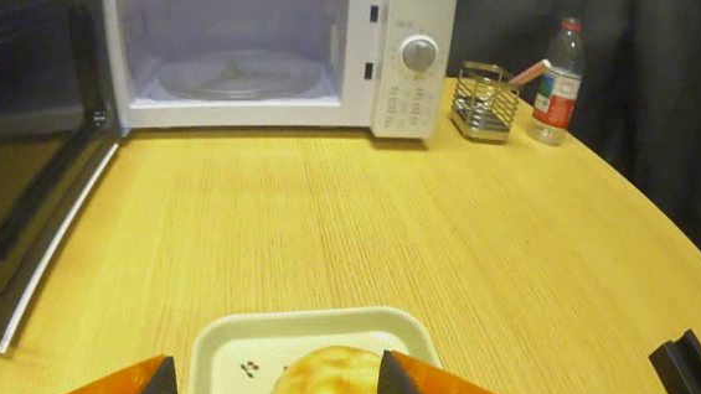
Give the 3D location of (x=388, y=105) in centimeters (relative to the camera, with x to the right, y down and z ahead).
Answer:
(4.7, -12.0, 45.8)

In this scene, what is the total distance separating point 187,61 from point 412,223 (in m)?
0.460

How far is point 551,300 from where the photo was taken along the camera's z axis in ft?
0.983

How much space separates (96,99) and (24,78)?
0.150 meters

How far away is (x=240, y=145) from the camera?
46.1cm

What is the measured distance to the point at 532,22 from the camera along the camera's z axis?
0.725 metres

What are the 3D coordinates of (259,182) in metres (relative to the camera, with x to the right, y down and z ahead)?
(-0.090, -0.017, 0.399)

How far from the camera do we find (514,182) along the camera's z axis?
1.495 ft

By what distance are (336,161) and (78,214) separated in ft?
0.916

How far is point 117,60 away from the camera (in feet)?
1.260

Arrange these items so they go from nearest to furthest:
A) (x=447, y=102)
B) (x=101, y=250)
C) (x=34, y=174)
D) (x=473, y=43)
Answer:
(x=34, y=174) < (x=101, y=250) < (x=447, y=102) < (x=473, y=43)

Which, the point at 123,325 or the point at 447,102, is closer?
the point at 123,325

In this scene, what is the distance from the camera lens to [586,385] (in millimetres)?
228

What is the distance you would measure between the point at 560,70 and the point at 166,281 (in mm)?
578

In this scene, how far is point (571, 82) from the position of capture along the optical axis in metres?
0.510

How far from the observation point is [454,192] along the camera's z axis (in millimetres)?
421

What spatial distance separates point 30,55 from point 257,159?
10.60 inches

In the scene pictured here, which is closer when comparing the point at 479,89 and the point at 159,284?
the point at 159,284

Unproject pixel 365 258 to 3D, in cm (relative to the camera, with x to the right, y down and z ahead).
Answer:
(1.3, 5.6, 32.3)

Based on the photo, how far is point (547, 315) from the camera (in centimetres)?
28.6

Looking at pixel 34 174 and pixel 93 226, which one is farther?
pixel 93 226

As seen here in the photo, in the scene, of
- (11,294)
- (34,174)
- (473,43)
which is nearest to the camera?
(11,294)

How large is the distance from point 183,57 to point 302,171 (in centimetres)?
33.7
